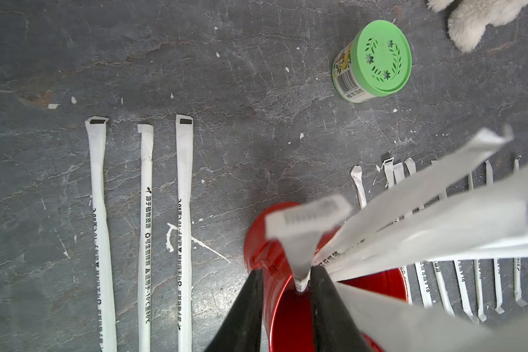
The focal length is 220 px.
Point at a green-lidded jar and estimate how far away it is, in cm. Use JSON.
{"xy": [372, 65], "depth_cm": 21.1}
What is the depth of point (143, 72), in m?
0.192
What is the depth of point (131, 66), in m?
0.189
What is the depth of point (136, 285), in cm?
19.0
